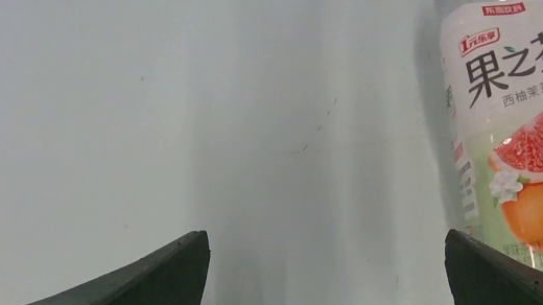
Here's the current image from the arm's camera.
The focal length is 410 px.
From the camera's view, if the gripper moved a little leftward, would the space between it and the wider bottle seen at [536, 190] get smaller or larger? Format: JSON
Answer:
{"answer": "larger"}
Suppose a hand presses on the camera-view left side of the red-white label seen at [513, 8] and shoves it sideways; will the red-white label seen at [513, 8] go away from the gripper or toward the gripper? Format: JSON
Answer:
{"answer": "away from the gripper"}
Seen from the wrist camera, if the gripper carried a box over to the red-white label seen at [513, 8], which way would the gripper move, left or right? Format: JSON
Answer:
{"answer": "right"}
